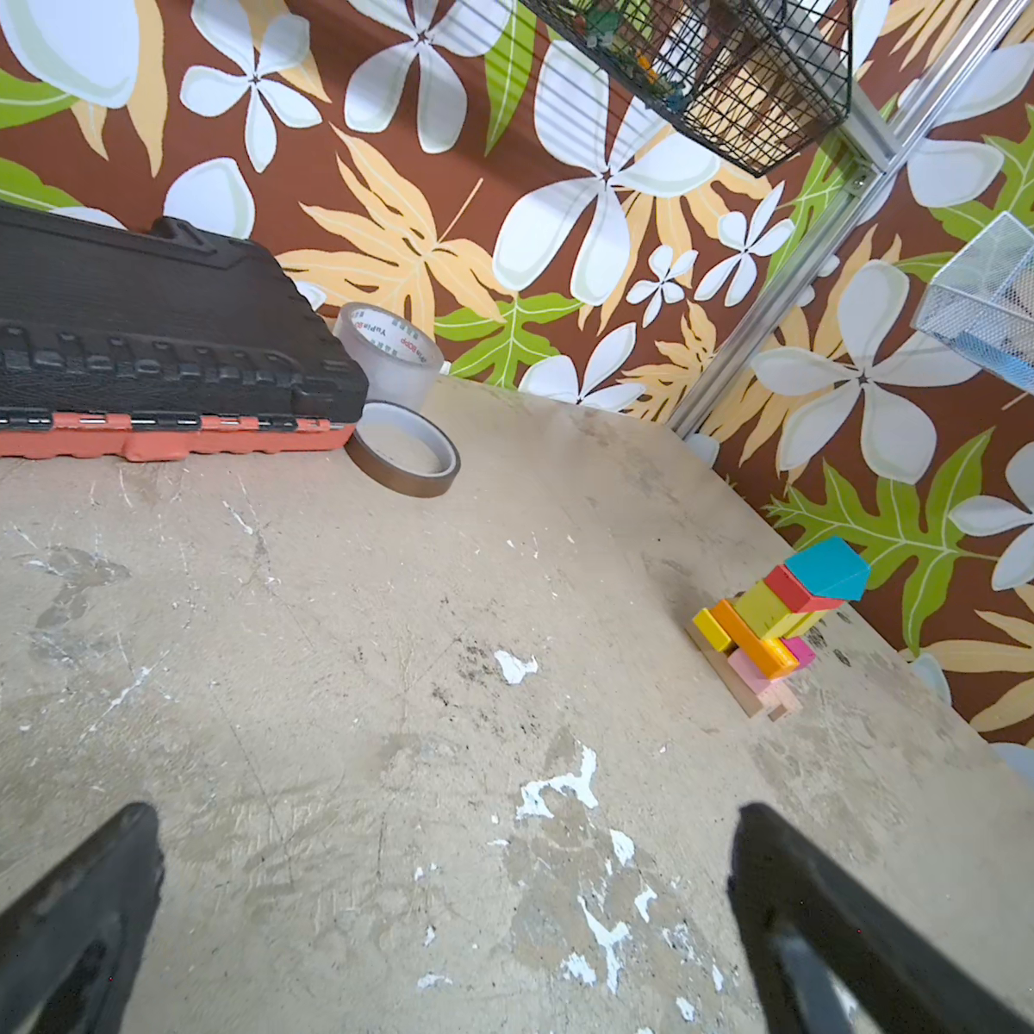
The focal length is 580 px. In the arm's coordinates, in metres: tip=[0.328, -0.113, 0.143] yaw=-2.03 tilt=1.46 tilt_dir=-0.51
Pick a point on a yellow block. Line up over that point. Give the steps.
Yellow block: pixel (710, 630)
Spot straight below the gripper: below the picture
Offset right in the picture ~ 0.273 m
Offset up in the picture ~ 0.259 m
Picture right, in the arm's axes = (cos(yaw), sin(yaw)) = (cos(-2.03), sin(-2.03)) = (-0.443, -0.896)
Picture up, in the arm's axes = (-sin(yaw), cos(yaw)) = (0.896, -0.443)
Move = offset right * picture right + offset up * picture up = 0.273 * (-0.443, -0.896) + 0.259 * (0.896, -0.443) = (0.111, -0.359) m
Target = tip + move = (0.328, -0.113) + (0.111, -0.359) = (0.439, -0.472) m
Length of the move = sqrt(0.111**2 + (-0.359)**2) = 0.376 m
Lined up before the move (within 0.02 m)? 0.376 >= 0.02, so no
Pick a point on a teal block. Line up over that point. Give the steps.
Teal block: pixel (831, 569)
Spot straight below the gripper: below the picture
Offset right in the picture ~ 0.303 m
Offset up in the picture ~ 0.250 m
Picture right, in the arm's axes = (cos(yaw), sin(yaw)) = (cos(-2.03), sin(-2.03)) = (-0.443, -0.896)
Picture up, in the arm's axes = (-sin(yaw), cos(yaw)) = (0.896, -0.443)
Move = offset right * picture right + offset up * picture up = 0.303 * (-0.443, -0.896) + 0.250 * (0.896, -0.443) = (0.090, -0.382) m
Target = tip + move = (0.328, -0.113) + (0.090, -0.382) = (0.418, -0.495) m
Length of the move = sqrt(0.090**2 + (-0.382)**2) = 0.392 m
Lined up before the move (within 0.02 m)? 0.392 >= 0.02, so no
